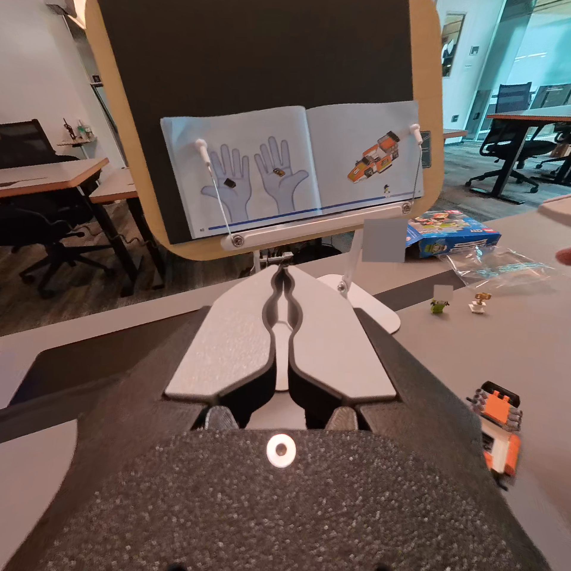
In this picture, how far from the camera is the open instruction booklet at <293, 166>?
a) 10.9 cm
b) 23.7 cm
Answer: b) 23.7 cm
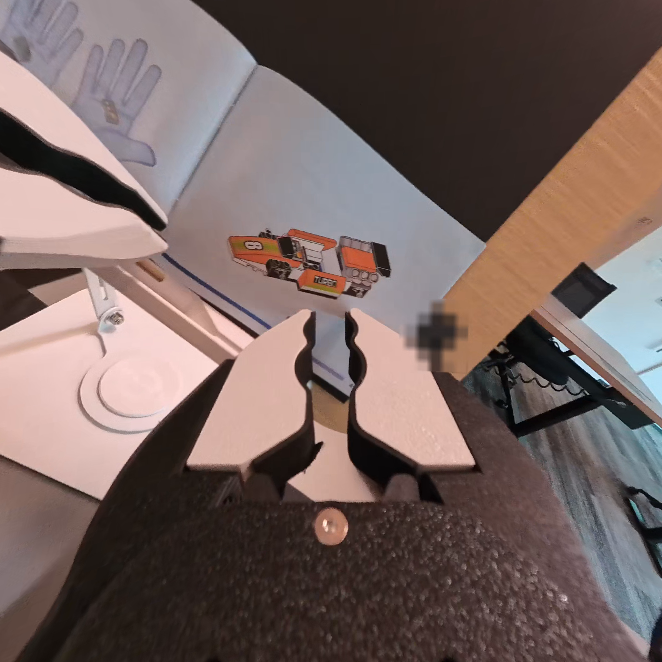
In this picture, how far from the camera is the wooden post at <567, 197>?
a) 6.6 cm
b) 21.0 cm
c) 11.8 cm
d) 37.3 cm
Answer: c) 11.8 cm
